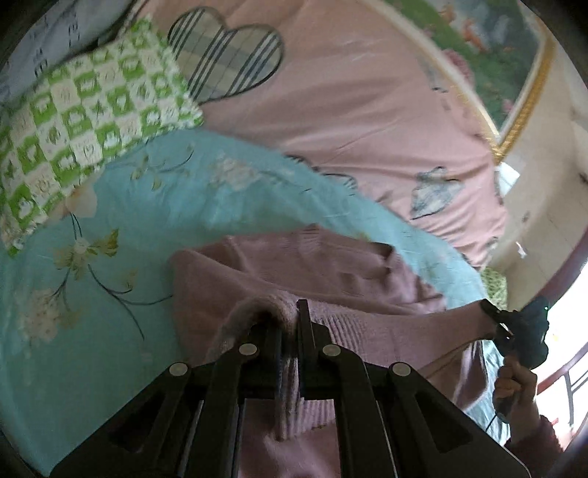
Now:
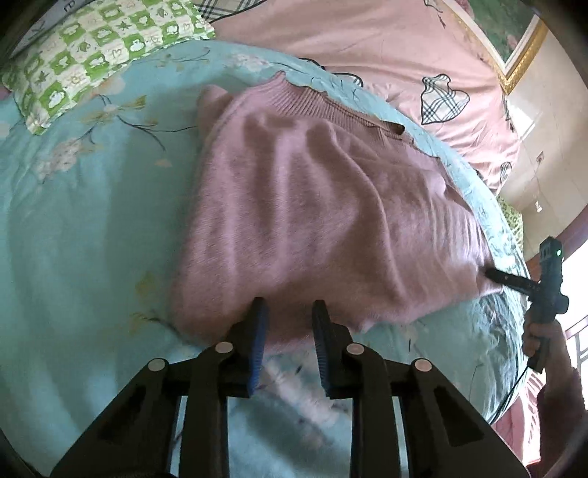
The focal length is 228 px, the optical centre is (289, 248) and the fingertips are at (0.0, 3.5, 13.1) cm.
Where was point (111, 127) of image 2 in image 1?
[84, 287]
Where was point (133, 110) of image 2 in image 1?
[105, 257]
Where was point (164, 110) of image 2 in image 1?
[139, 264]
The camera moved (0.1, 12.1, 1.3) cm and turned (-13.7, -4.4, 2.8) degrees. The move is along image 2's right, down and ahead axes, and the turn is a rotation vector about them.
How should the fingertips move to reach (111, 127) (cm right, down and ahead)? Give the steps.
Same point in image 1: (84, 287)
Lens distortion: too large to triangulate
Depth ≈ 14.1 cm
Right of the camera ≈ -16.6 cm
Down from the camera ≈ -11.3 cm
From the fingertips = (right, down, depth) - fingertips = (-16.6, -11.3, 14.1) - (0.0, 3.5, 13.1) = (-16.6, -14.8, 1.0) cm
Between the fingers? no
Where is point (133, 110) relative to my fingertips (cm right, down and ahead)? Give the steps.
Same point in image 1: (105, 257)
Lens distortion: too large to triangulate
Depth ≈ 16.1 cm
Right of the camera ≈ -16.1 cm
Down from the camera ≈ -14.2 cm
From the fingertips = (right, down, depth) - fingertips = (-16.1, -14.2, 16.1) - (0.0, 3.5, 13.1) = (-16.1, -17.7, 3.0) cm
Between the fingers? no
